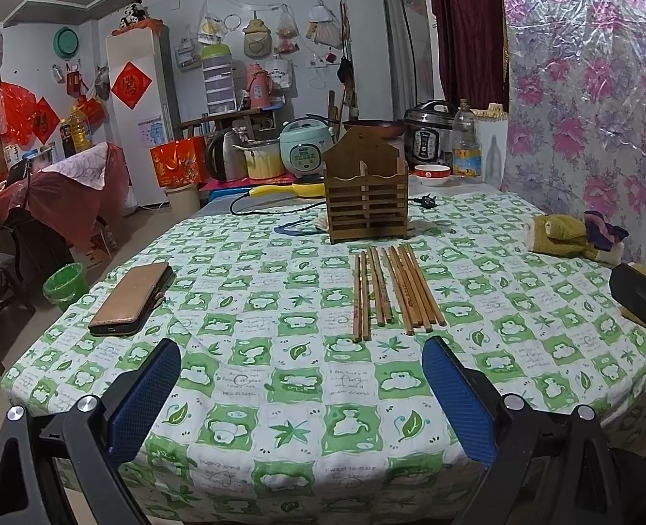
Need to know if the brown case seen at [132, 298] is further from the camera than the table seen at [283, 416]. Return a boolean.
True
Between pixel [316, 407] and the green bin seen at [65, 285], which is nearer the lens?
It looks like pixel [316, 407] is nearer.
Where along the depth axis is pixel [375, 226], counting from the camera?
Its depth is about 519 millimeters.
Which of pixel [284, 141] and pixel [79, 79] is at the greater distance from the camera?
Pixel [79, 79] is further away.
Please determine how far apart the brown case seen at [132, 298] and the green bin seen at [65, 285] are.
Close to 1097 millimeters.
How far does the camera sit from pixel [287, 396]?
It's about 226 millimeters away.
